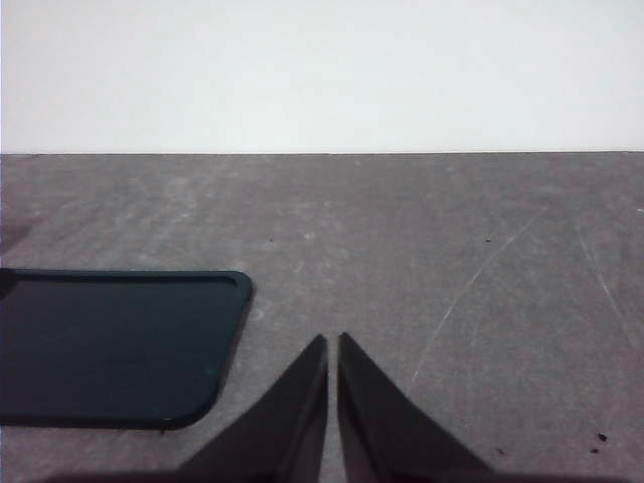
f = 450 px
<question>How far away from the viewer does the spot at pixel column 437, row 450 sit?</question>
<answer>7.1 centimeters.</answer>
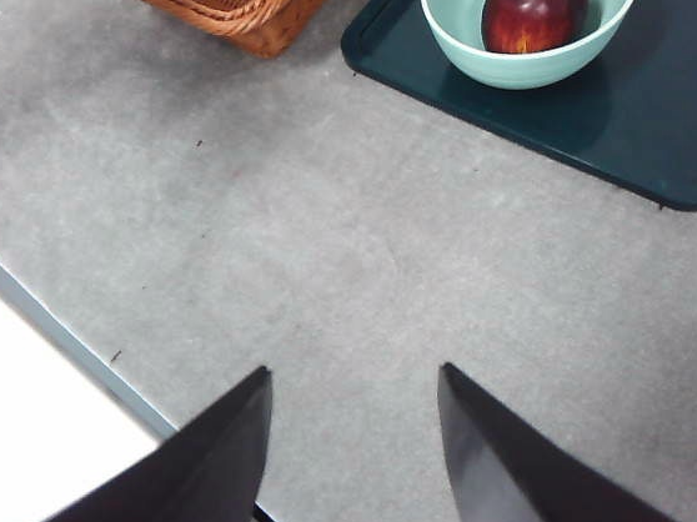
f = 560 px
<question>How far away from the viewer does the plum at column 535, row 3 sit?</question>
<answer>31.1 centimeters.</answer>
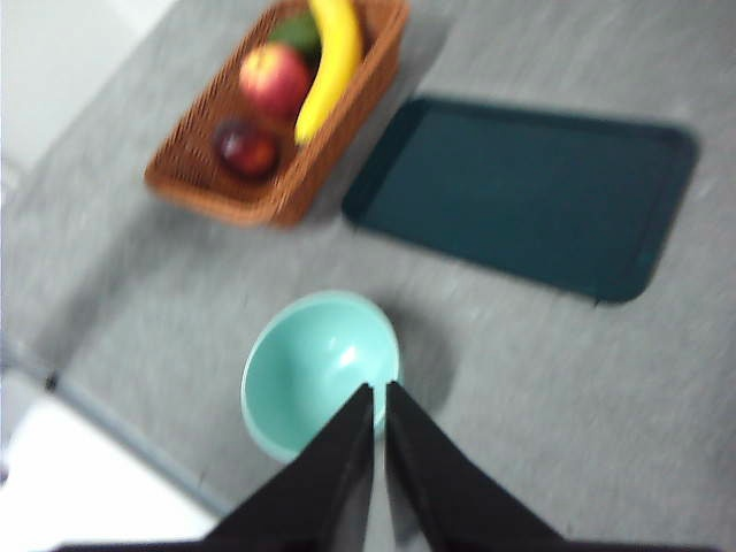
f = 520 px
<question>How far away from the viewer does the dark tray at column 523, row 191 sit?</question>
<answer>42.7 centimeters.</answer>
